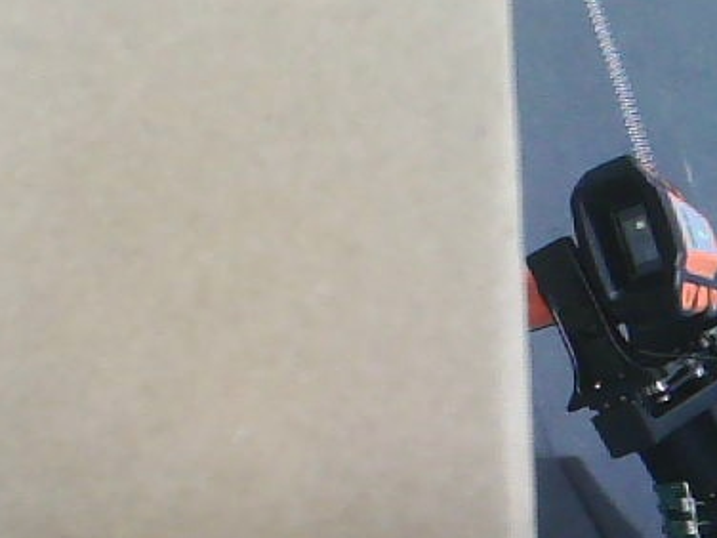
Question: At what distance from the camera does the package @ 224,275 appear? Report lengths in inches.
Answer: 3.0 inches.

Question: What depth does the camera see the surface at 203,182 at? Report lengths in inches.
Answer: 2.9 inches.

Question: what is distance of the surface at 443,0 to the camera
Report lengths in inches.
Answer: 3.0 inches.

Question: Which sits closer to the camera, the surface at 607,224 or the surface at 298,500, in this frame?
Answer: The surface at 298,500.

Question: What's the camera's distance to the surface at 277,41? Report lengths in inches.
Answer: 3.0 inches.

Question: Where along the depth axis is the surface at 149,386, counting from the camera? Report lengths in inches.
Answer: 2.9 inches.

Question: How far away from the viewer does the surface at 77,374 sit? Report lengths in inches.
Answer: 2.9 inches.

